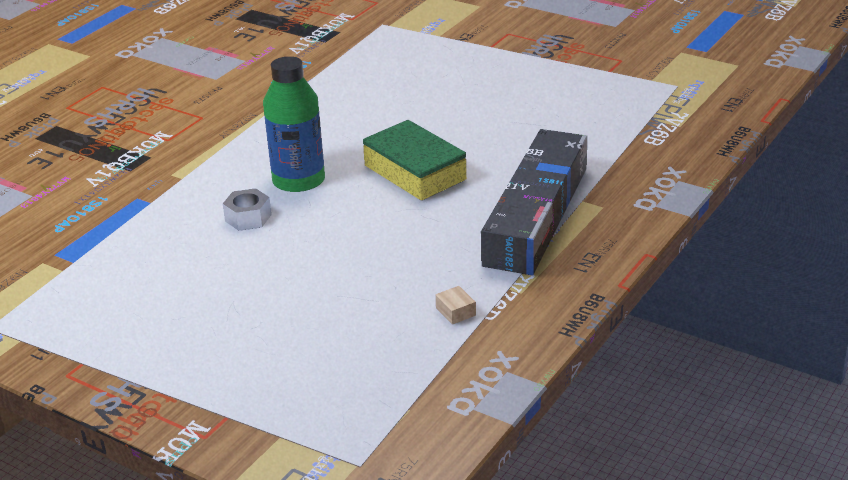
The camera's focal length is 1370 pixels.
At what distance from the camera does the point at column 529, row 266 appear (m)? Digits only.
1.20
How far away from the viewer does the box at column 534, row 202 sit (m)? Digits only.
1.23
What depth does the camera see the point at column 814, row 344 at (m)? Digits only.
2.10
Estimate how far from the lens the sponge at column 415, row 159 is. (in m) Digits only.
1.32
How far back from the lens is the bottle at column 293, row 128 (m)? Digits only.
1.30
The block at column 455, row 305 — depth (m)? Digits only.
1.15
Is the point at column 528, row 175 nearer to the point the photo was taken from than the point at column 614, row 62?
yes
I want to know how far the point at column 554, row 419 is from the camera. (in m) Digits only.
2.07
